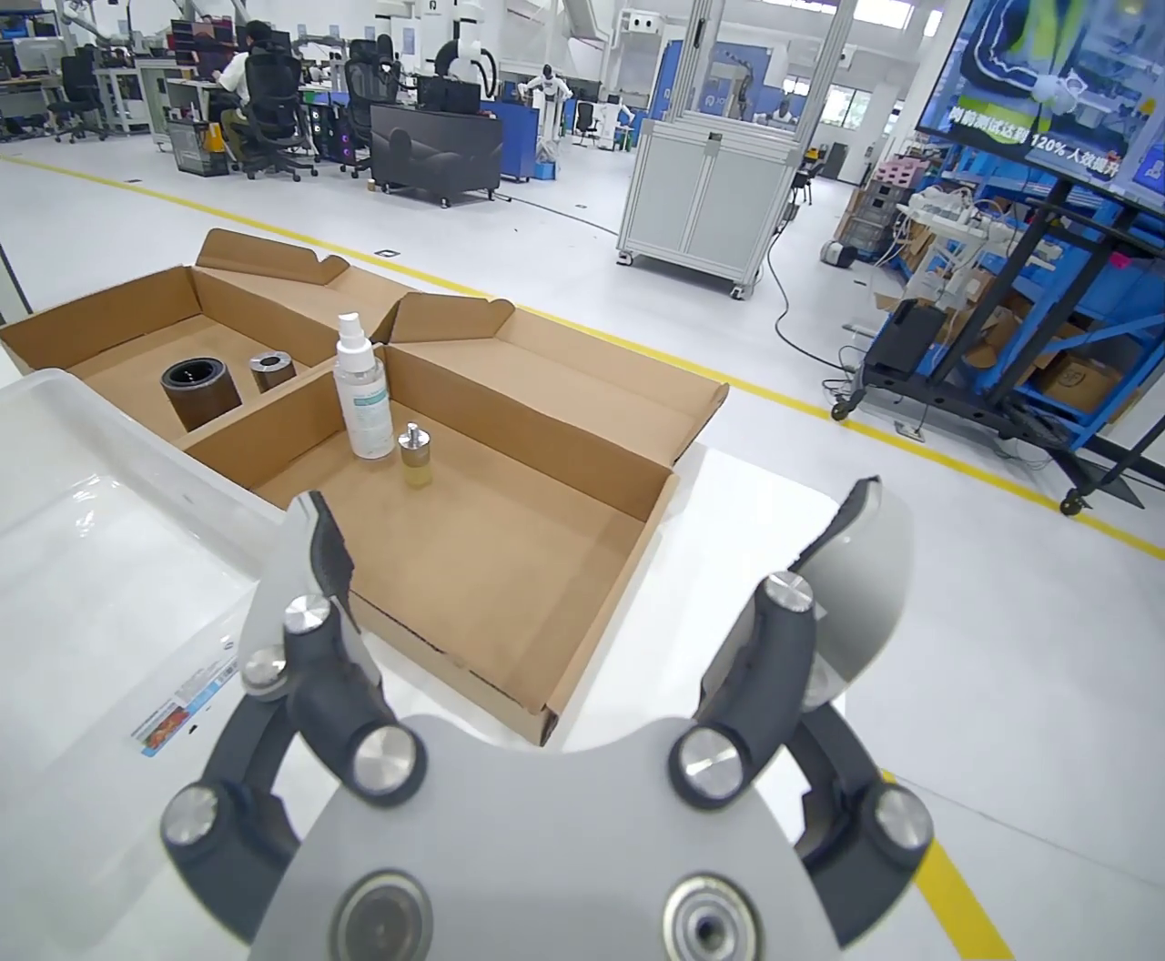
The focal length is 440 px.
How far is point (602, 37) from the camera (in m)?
6.193
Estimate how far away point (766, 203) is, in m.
2.525
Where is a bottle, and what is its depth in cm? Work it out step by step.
Pixel: (361, 385)
Edge pixels: (338, 390), (385, 382)
Span in the image = sqrt((385 - 338)**2 + (390 - 382)**2) = 48 px
Physical span ~ 3.9 cm
Distance from the camera = focal length * physical span / span in the image = 440 * 3.9 / 48 = 35.8 cm
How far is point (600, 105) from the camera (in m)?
6.685
